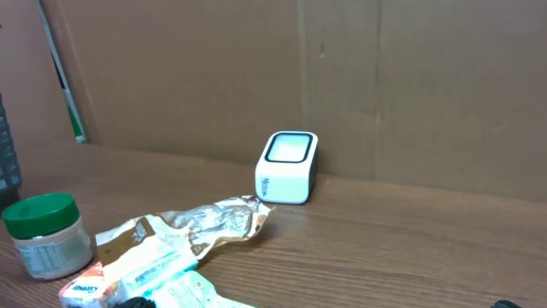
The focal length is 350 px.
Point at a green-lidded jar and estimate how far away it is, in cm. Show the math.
Location: (44, 223)
Opposite edges: (32, 197), (68, 274)
Apparent span = sqrt((68 - 32)^2 + (274 - 197)^2) = 85 px
Actual span ≈ 9.8 cm
Distance = focal length * actual span / apparent span = 350 * 9.8 / 85 = 40.4 cm
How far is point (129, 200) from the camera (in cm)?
59.3
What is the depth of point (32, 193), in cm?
63.0
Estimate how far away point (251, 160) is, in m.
0.747
